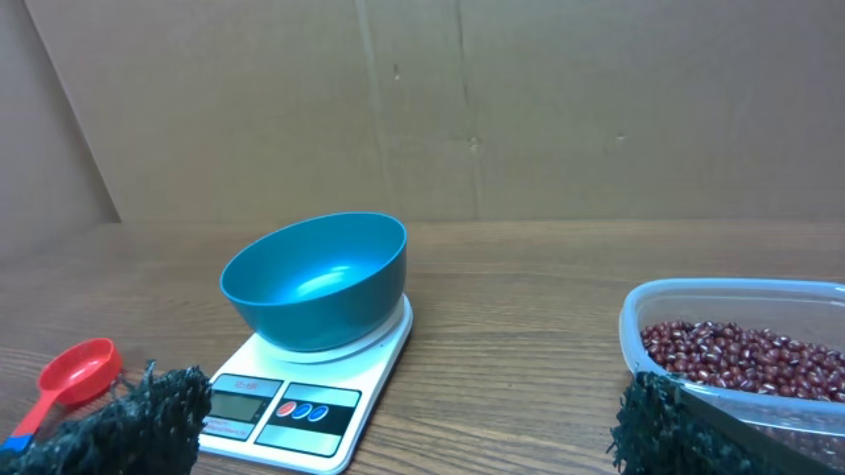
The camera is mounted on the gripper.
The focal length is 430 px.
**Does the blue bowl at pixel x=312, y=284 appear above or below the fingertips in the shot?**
In the shot, the blue bowl at pixel x=312, y=284 is above the fingertips.

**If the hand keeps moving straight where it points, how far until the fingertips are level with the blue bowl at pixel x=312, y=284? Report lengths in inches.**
About 12.6 inches along the axis.

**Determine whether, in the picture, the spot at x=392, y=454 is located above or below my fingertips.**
The spot at x=392, y=454 appears below the fingertips in the picture.

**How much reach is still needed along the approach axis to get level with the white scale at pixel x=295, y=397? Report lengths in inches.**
7.2 inches ahead.

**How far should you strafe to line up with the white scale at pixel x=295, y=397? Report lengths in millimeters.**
Best guess: 100 millimeters left.

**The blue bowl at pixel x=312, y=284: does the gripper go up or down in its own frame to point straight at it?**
Move down.

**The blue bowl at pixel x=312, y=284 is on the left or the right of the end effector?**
left

